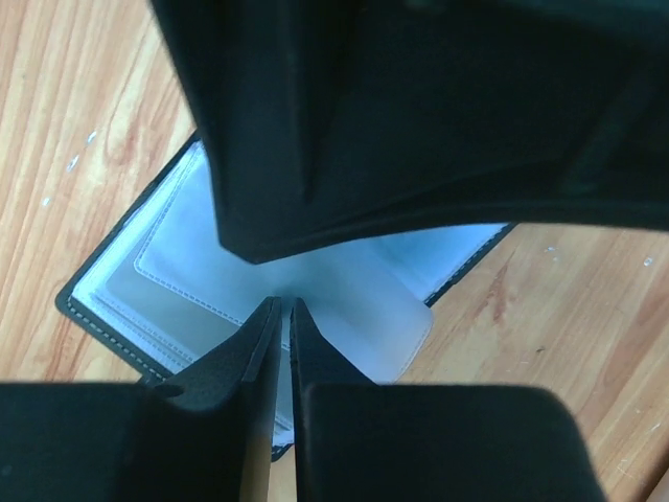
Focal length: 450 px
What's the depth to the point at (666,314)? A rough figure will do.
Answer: approximately 19 cm
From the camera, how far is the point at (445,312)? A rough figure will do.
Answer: approximately 17 cm
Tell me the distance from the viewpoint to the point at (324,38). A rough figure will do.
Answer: approximately 6 cm
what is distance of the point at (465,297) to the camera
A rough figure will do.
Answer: approximately 17 cm
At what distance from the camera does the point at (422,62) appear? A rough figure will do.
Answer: approximately 6 cm
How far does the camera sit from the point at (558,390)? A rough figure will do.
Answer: approximately 19 cm
